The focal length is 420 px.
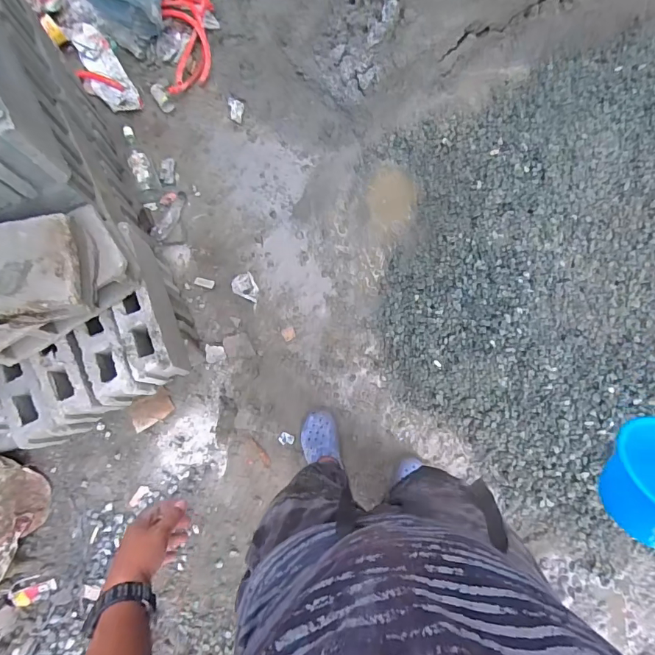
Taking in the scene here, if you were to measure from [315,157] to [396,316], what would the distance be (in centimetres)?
62.7

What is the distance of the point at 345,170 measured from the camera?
1480 millimetres

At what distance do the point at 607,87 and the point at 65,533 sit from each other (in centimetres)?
214.3

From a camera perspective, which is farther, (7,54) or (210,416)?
(210,416)

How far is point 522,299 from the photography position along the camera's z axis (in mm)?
1244

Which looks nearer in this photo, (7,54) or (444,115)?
(7,54)

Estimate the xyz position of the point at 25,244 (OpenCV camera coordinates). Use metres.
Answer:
(-0.564, -0.155, 0.791)

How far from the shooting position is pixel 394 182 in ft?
4.83

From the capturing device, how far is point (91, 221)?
0.92 metres

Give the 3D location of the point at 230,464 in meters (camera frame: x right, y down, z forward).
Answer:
(-0.301, 0.424, 1.317)

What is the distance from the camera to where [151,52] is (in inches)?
57.44

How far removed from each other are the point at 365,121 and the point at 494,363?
2.939 feet

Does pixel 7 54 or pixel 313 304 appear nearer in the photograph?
pixel 7 54

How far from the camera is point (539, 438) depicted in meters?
1.25

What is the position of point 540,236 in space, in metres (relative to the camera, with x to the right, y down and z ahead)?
(0.652, -0.278, 1.297)

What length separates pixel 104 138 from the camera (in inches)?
52.99

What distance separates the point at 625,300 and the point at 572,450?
49.1 cm

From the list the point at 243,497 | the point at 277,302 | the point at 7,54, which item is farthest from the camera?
the point at 277,302

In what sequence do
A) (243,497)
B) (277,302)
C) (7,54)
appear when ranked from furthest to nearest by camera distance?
(277,302), (243,497), (7,54)

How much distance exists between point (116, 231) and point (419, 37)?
111.4 centimetres

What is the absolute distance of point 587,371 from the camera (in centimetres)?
122.8

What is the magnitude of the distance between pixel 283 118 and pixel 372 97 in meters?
0.31

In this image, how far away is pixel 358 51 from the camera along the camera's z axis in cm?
134.6
